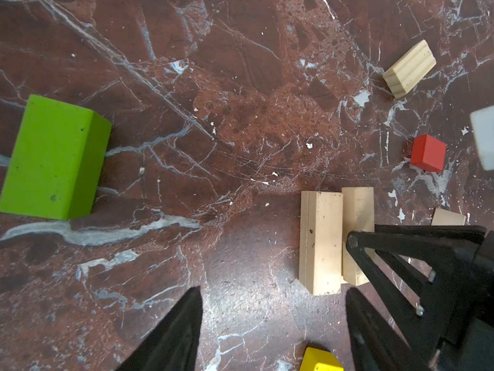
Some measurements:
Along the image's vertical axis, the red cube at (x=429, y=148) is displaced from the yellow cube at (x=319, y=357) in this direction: up.
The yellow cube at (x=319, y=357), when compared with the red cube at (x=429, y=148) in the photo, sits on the left.
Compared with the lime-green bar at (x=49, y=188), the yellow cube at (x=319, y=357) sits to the right in the photo.
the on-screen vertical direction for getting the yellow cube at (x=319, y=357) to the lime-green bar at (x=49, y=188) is up
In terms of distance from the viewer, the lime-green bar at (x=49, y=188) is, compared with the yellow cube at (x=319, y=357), closer.
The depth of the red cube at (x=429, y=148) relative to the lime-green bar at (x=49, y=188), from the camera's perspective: farther.
